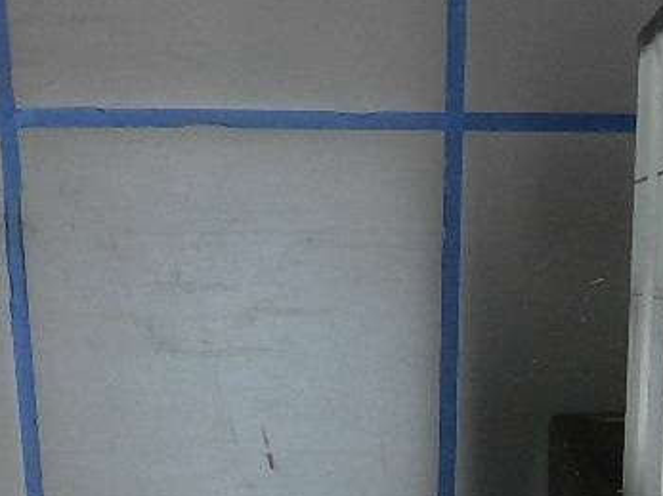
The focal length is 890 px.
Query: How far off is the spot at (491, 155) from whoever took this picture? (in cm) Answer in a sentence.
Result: The camera sees the spot at (491, 155) at a depth of 48.2 centimetres.
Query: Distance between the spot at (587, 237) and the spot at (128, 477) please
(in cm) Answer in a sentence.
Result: The distance from the spot at (587, 237) to the spot at (128, 477) is 29.6 centimetres.
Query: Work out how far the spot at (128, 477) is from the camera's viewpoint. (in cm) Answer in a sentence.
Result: The spot at (128, 477) is at a depth of 52.3 centimetres.
